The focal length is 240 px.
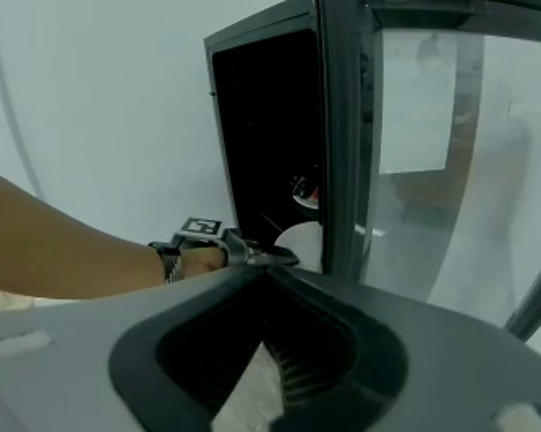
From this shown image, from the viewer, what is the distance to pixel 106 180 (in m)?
0.658

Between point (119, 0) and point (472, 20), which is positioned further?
point (119, 0)

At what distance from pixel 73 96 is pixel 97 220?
39.2 cm

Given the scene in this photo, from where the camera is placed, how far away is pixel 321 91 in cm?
12.6

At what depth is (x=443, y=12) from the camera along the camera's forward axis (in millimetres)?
92

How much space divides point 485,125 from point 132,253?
0.620m

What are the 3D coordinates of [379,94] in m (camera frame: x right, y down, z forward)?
(0.070, -0.073, 0.133)

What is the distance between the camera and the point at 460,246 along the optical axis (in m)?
0.531

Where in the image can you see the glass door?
(481,148)

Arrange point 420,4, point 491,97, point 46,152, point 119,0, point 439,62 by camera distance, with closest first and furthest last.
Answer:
point 420,4
point 439,62
point 491,97
point 119,0
point 46,152

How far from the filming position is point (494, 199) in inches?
17.55

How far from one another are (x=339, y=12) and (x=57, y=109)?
0.756 m

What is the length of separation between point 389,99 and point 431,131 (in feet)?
0.167

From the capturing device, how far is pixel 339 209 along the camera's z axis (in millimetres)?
163

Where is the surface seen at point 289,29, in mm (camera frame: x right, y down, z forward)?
(19, -181, 194)

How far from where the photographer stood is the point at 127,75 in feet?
1.757

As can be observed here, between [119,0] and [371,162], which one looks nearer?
[371,162]

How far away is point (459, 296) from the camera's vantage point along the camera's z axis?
63.4cm
